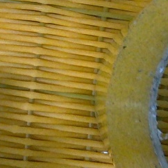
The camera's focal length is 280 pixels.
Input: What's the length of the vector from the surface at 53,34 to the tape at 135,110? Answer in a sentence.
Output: It's about 66mm.
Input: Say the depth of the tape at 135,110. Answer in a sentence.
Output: It's 93mm away.
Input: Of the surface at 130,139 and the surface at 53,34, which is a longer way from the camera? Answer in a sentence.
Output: The surface at 53,34 is deeper.
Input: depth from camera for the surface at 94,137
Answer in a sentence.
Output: It's about 143mm away.
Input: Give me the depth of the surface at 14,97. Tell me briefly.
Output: Depth: 140mm.
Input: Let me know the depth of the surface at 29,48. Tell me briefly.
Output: Estimated at 138mm.
